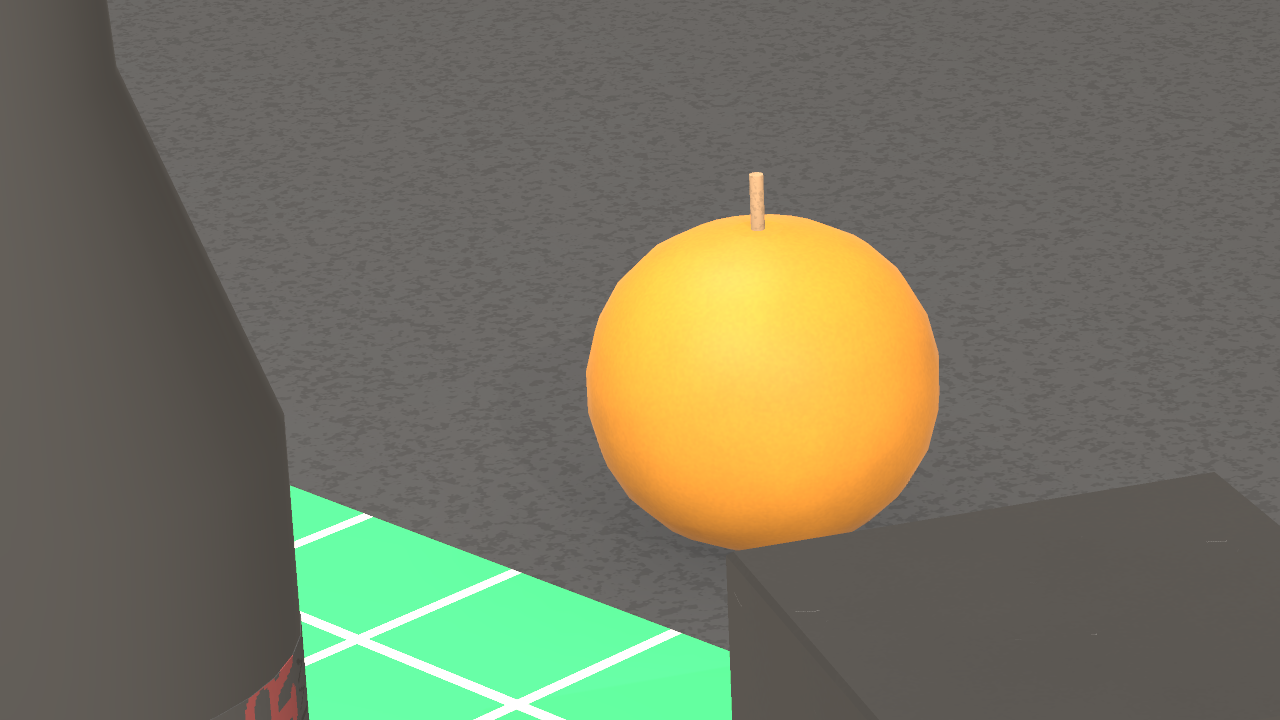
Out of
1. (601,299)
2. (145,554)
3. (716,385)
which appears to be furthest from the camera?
(601,299)

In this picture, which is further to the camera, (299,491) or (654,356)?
(299,491)

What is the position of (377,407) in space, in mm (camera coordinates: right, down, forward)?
(-52, 9, 802)

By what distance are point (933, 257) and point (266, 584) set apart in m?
0.47

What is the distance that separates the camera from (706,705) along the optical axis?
0.67 m

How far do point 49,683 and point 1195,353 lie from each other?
45.0 centimetres

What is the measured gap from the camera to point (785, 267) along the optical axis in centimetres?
70.2

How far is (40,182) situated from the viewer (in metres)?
0.39

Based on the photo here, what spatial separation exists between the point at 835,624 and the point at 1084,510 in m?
0.05

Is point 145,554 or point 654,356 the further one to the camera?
point 654,356

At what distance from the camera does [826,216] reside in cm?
90.0

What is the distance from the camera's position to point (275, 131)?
0.98 metres

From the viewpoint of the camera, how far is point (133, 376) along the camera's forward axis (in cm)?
39.5

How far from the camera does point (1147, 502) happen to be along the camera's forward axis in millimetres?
545

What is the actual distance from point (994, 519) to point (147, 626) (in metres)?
0.17

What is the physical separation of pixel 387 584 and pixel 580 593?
35 millimetres

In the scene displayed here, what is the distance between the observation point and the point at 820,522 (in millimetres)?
707

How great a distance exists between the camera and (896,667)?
500mm

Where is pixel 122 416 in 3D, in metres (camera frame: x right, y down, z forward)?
(-0.051, 0.006, 0.394)

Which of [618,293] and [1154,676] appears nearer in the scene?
[1154,676]

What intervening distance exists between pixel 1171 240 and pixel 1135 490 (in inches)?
13.08

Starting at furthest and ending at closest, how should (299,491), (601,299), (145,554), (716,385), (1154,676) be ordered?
(601,299) → (299,491) → (716,385) → (1154,676) → (145,554)

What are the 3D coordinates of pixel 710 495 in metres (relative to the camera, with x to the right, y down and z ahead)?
(0.012, 0.024, 0.702)
